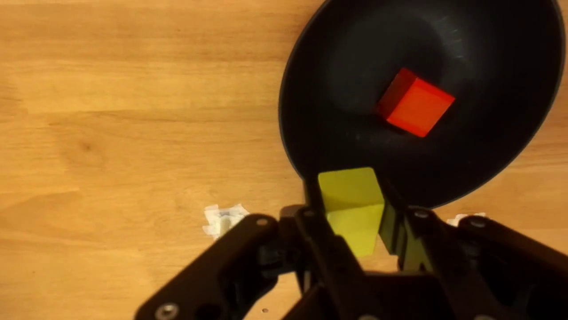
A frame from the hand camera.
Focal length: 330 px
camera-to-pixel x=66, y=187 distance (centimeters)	29.6
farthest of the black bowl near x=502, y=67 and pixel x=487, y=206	pixel x=487, y=206
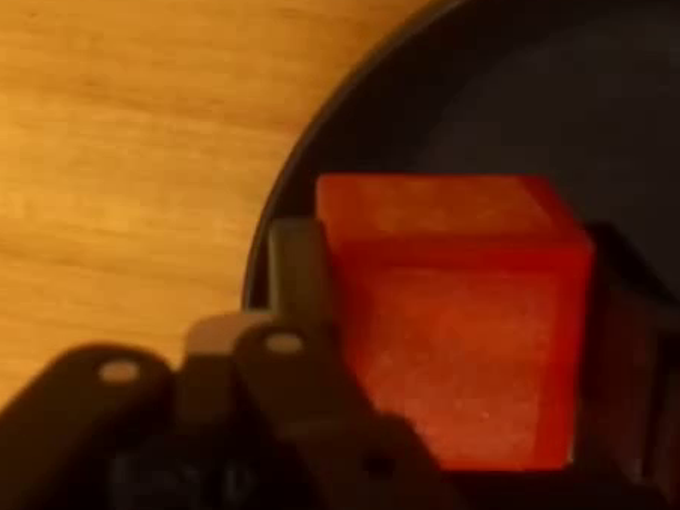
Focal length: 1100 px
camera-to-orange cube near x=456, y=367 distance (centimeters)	15.8
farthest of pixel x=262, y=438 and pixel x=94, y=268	pixel x=94, y=268
